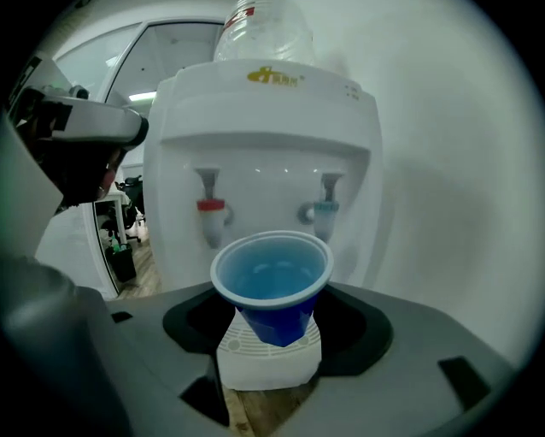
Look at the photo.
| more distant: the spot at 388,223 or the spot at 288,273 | spot at 388,223 |
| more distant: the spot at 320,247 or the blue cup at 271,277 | blue cup at 271,277 |
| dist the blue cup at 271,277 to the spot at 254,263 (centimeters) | 1.9 |
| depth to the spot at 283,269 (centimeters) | 9.9 |
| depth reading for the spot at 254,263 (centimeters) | 9.8 |
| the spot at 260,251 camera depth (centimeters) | 9.8 |
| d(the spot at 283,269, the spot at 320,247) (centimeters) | 3.7 |
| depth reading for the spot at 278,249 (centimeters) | 9.7 |
